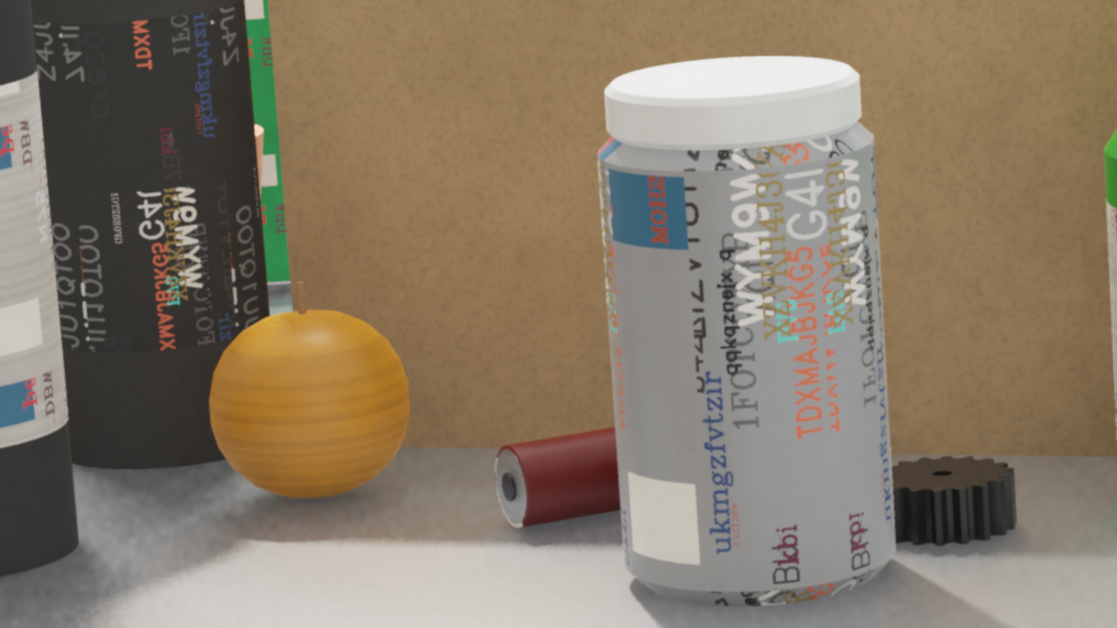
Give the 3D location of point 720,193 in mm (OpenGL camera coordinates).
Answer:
(46, 34, -1369)

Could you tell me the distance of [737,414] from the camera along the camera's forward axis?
138.2cm

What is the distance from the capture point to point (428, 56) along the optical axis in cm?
158.9

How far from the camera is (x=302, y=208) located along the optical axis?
1615mm

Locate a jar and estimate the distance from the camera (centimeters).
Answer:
[746,331], 137.7 centimeters

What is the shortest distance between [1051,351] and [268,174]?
1.418 feet

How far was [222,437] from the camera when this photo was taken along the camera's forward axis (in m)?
1.548

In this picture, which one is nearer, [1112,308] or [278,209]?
[1112,308]

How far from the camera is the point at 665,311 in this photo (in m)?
1.384

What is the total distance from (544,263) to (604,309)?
2.5 centimetres

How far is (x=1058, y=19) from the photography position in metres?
1.519

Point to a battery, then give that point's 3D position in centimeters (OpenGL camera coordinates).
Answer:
(558, 478), at (0.0, -5.1, -149.7)

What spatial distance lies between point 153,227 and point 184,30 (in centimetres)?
6.5

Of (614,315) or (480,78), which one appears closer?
(614,315)

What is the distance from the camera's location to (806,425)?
138.6cm

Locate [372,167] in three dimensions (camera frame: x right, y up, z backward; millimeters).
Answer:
(-61, 48, -1604)

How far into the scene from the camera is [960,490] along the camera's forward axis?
1.448 m

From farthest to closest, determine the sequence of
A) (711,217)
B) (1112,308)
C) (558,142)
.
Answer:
1. (558,142)
2. (1112,308)
3. (711,217)

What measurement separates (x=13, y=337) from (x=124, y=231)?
0.125 m
